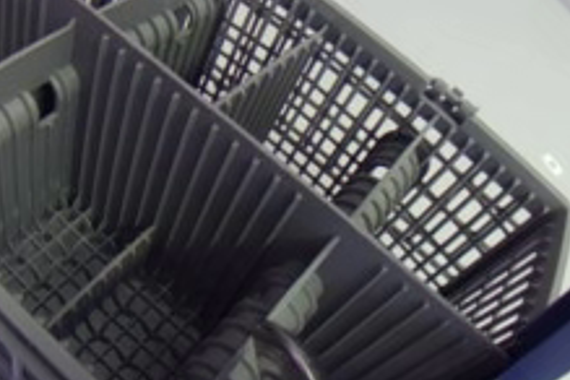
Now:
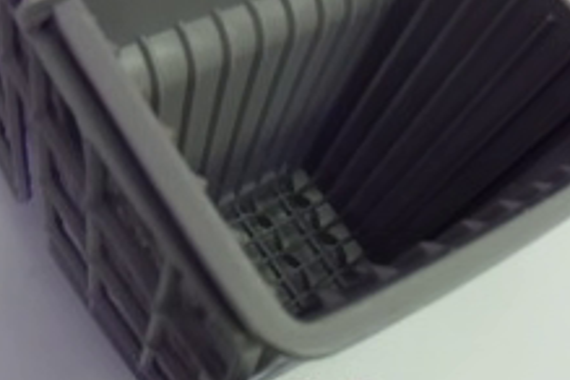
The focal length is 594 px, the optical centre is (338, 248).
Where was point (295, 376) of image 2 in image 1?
out of view
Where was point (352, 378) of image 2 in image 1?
out of view
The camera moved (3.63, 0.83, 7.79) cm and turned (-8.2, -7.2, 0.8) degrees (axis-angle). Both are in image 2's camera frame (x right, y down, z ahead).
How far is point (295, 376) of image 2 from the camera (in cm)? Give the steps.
Match in image 1: out of view, so can't triangulate
Estimated depth ≈ 17.2 cm
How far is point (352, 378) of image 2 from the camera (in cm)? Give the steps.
Match in image 1: out of view, so can't triangulate
Estimated depth ≈ 17.8 cm
